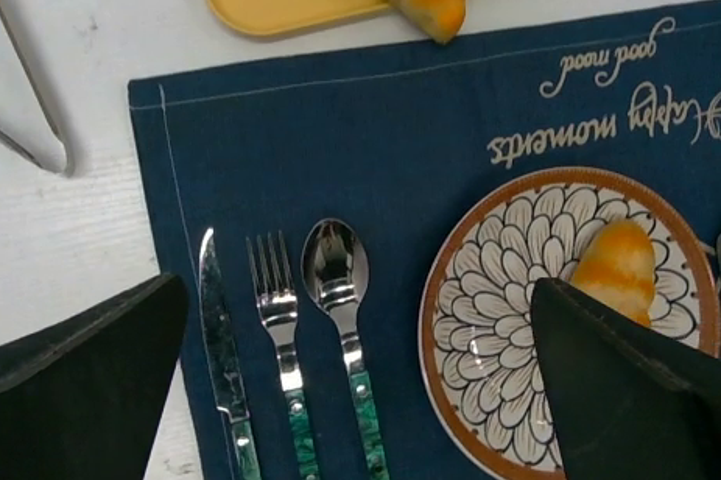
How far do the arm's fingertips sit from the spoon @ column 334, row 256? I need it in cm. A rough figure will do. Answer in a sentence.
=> The distance separating the spoon @ column 334, row 256 from the fingertips is 22 cm.
